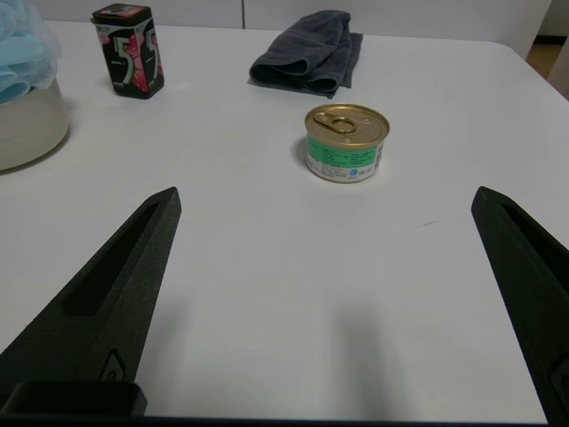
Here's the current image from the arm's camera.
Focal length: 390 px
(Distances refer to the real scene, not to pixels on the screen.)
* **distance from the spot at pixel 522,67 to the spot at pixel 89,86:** 564 mm
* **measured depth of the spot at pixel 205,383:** 184 mm
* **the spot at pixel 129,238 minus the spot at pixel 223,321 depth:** -110 mm
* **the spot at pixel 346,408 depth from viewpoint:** 177 mm
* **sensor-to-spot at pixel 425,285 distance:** 236 mm
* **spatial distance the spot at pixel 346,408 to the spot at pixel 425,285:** 95 mm
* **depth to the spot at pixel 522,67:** 530 mm
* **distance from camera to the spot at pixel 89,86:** 445 mm
